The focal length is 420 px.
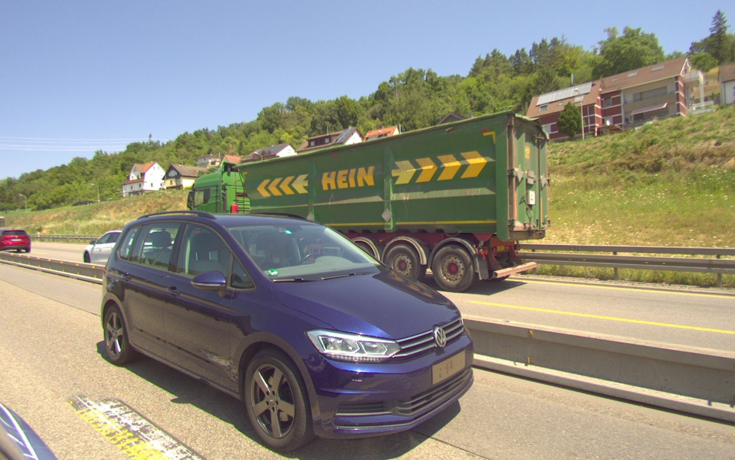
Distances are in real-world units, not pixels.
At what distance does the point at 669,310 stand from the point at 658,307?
0.25m

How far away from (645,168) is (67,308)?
3590cm

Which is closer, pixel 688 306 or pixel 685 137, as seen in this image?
pixel 688 306

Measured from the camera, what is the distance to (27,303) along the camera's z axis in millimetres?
8253

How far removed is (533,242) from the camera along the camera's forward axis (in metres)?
8.83

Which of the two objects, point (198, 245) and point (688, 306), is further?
point (688, 306)

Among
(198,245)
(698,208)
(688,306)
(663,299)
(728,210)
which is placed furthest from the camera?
(698,208)

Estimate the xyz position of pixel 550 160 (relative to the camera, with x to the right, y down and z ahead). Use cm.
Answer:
(347, -129, 808)

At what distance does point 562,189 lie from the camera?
334 inches

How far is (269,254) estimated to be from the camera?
5.31 m

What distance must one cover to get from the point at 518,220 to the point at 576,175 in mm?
1966

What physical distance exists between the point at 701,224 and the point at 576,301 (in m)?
15.1

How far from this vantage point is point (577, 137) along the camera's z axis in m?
9.34

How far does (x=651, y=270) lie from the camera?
35.6 feet

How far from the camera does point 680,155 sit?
29036 mm

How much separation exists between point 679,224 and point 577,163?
13458 millimetres

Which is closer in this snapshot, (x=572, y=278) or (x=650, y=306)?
(x=650, y=306)

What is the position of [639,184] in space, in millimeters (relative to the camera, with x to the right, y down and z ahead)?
(18576, -3012, 29353)

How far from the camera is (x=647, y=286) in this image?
9682 mm

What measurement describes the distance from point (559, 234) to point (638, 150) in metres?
30.7

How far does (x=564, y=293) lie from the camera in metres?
9.17

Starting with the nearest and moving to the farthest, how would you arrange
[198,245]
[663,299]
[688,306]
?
[198,245] < [688,306] < [663,299]

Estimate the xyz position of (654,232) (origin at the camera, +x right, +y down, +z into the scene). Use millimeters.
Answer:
(12715, 93, 19160)
